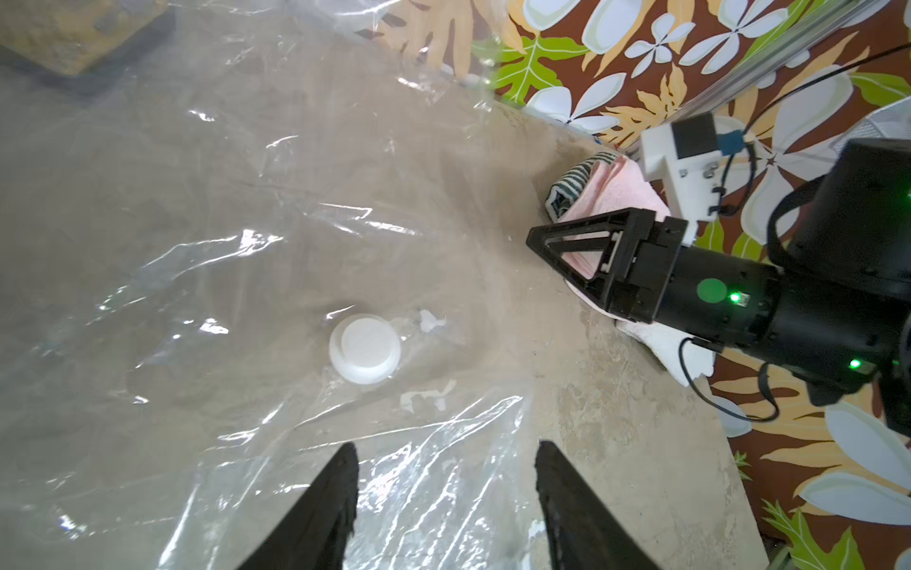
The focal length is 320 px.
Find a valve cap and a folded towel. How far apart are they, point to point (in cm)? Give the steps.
Valve cap: pixel (364, 348), depth: about 24.2 cm
Folded towel: pixel (611, 197), depth: about 45.2 cm
Offset in the image plane: about 33.2 cm
Depth offset = 45.2 - 24.2 = 21.0 cm
Straight-line distance = sqrt(offset in the image plane^2 + depth offset^2) = sqrt(33.2^2 + 21.0^2) = 39.3 cm
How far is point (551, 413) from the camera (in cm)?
35.8
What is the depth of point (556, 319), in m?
0.41
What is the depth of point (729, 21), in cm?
49.3
